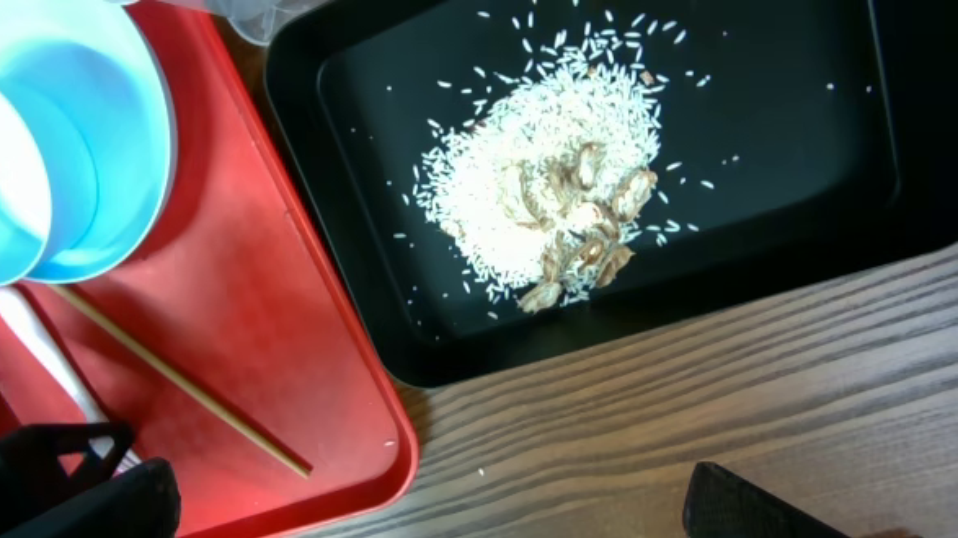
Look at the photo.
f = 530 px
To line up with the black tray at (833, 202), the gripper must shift right.
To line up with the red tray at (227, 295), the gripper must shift left.
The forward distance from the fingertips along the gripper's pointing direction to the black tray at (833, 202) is 17.5 cm.
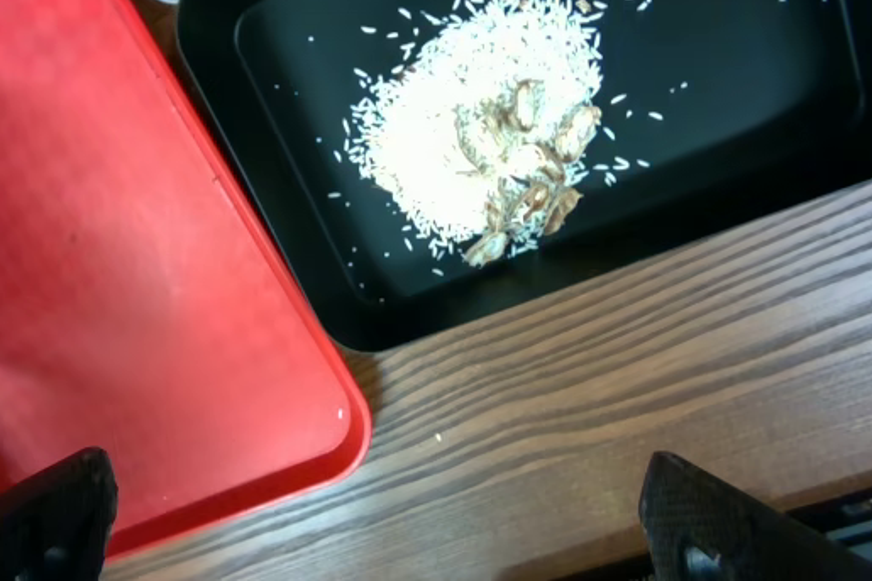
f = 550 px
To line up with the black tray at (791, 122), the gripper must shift right.
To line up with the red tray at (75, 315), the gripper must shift left.
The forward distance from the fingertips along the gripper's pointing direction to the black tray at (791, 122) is 17.8 cm.
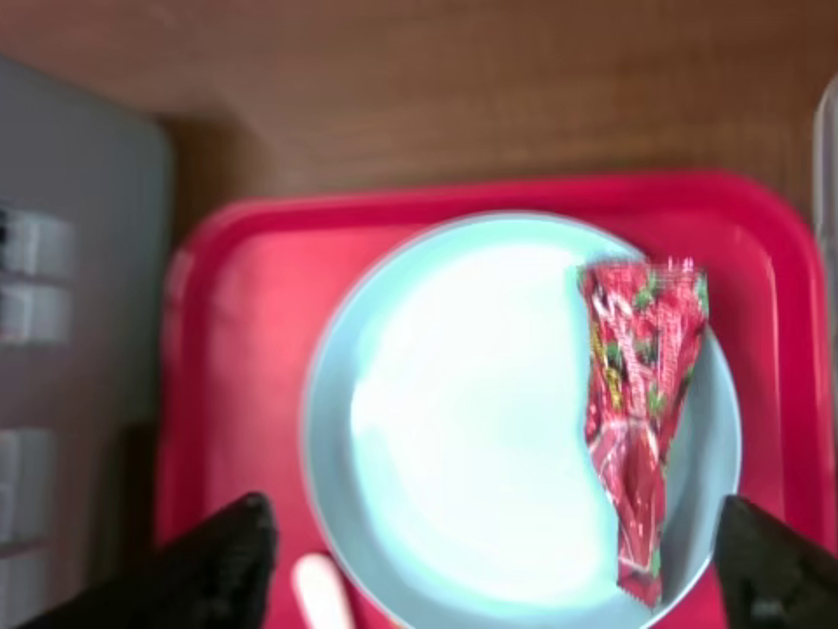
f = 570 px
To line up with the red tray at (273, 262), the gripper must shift left.
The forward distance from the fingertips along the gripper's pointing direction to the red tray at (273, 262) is 20.1 cm.
